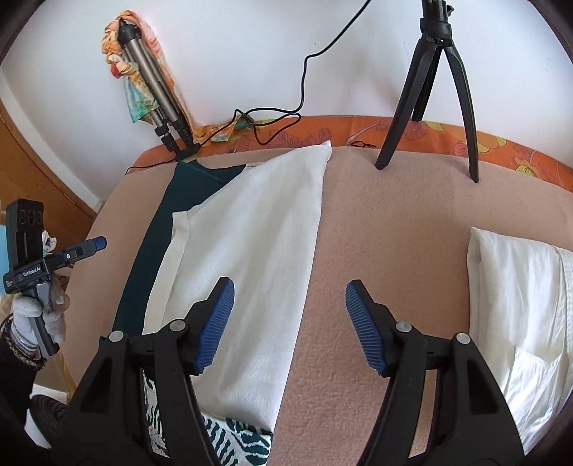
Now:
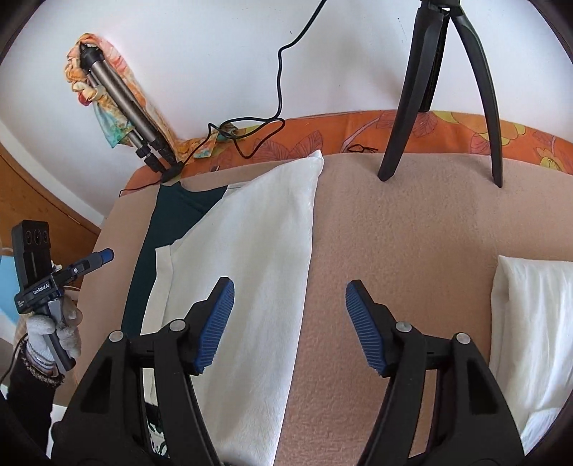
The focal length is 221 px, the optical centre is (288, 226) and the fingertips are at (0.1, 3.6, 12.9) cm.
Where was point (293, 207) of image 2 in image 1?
[308, 178]
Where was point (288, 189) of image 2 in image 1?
[304, 166]
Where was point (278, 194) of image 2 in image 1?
[295, 169]
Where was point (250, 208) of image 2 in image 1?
[268, 181]
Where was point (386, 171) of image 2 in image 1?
[382, 162]
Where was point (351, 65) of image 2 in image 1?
[361, 77]
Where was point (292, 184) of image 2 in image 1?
[307, 163]
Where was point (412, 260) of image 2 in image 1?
[401, 227]
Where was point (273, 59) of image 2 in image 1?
[298, 64]
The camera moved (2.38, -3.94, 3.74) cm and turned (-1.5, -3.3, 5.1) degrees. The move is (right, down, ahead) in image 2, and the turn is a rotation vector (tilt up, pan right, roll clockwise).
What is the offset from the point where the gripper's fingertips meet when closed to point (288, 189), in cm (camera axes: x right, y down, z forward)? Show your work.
Match in image 1: (304, 166)
Lens distortion: too large to triangulate
Depth ≈ 19.1 cm
Right of the camera = (x − centre x) × depth ÷ focal length = (288 − 288) × 19.1 ÷ 221 = 0.0 cm
Down from the camera = (y − centre y) × depth ÷ focal length = (189 − 226) × 19.1 ÷ 221 = -3.2 cm
From the fingertips = (right, down, depth) − fingertips = (0.0, -3.2, 19.1) − (0.1, 3.6, 12.9) = (-0.1, -6.8, 6.2) cm
Between the fingers? no
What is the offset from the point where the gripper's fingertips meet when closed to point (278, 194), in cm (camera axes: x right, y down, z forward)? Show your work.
Match in image 1: (295, 169)
Lens distortion: small
Without the rotation = (295, 169) rotated by (1.5, 3.3, -5.1) degrees = (302, 162)
Shift in y = 162 − 194 = -32 px
Pixels from centre = 162 − 226 = -64 px
Depth = (focal length × move down − pixels from centre × move ahead) ÷ shift = (221 × (-3.94) − (-64) × 3.74) ÷ (-32) = (-870.74 − (-239.36)) ÷ (-32) = -631.38 ÷ (-32) = 19.7 cm
Right of the camera = (x − centre x) × depth ÷ focal length = (278 − 288) × 19.7 ÷ 221 = -0.9 cm
Down from the camera = (y − centre y) × depth ÷ focal length = (194 − 226) × 19.7 ÷ 221 = -2.9 cm
From the fingertips = (right, down, depth) − fingertips = (-0.9, -2.9, 19.7) − (0.1, 3.6, 12.9) = (-1.0, -6.5, 6.8) cm
Between the fingers? no
